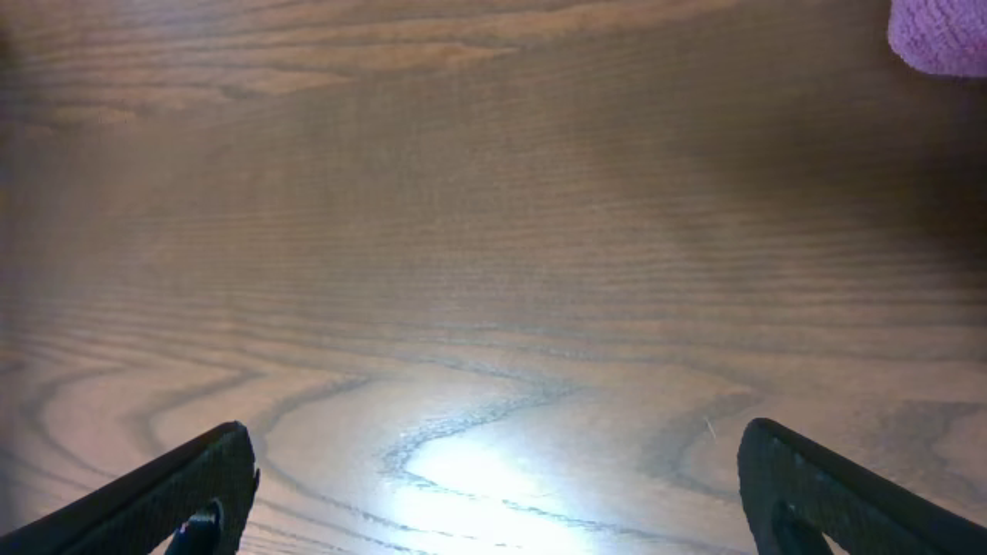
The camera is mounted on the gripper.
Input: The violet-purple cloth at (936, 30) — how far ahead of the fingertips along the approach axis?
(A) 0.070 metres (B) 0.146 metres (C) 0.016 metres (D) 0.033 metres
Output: (B)
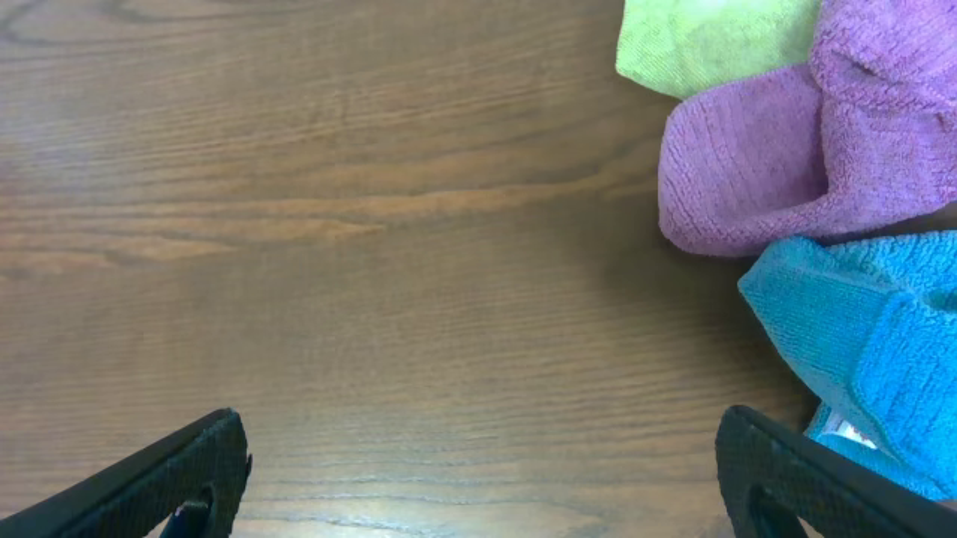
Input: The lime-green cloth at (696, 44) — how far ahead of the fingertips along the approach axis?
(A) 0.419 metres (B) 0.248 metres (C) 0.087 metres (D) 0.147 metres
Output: (B)
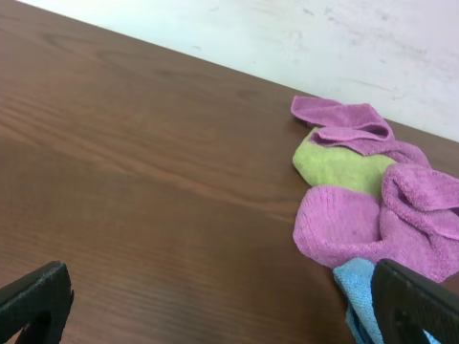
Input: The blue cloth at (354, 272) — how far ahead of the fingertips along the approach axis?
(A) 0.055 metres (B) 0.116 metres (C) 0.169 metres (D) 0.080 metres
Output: (B)
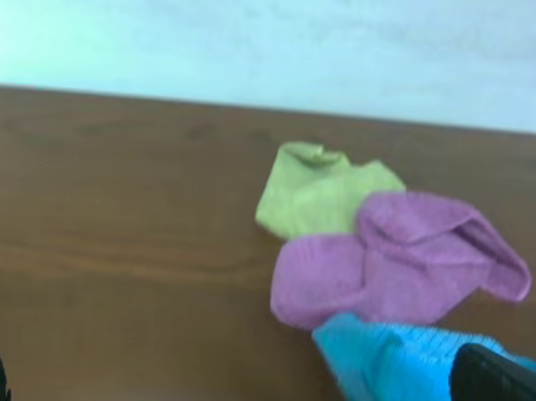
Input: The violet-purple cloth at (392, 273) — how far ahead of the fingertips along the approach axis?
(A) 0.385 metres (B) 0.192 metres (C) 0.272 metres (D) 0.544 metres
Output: (C)
